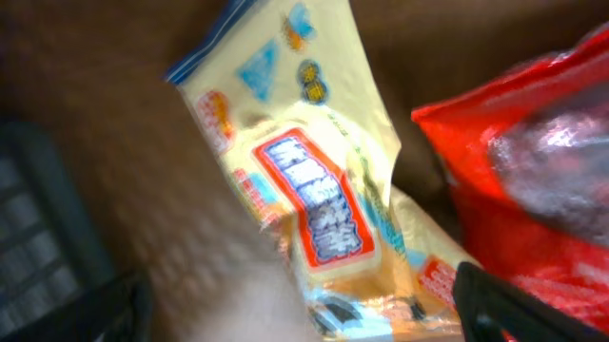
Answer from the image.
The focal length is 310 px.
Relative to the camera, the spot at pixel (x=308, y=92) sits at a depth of 149 mm.
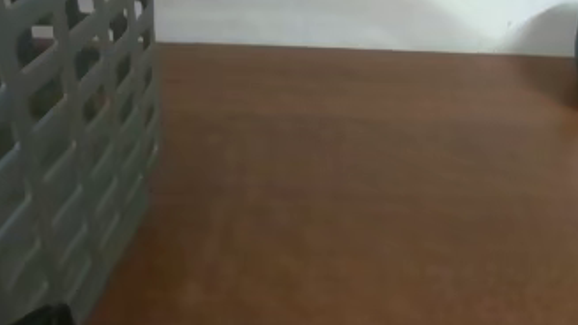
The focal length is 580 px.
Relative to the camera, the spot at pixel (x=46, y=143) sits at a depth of 237 mm.
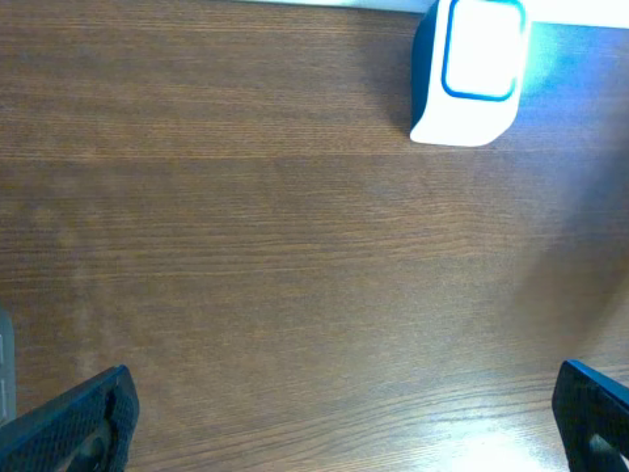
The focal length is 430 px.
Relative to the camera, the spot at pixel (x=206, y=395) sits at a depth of 374 mm.
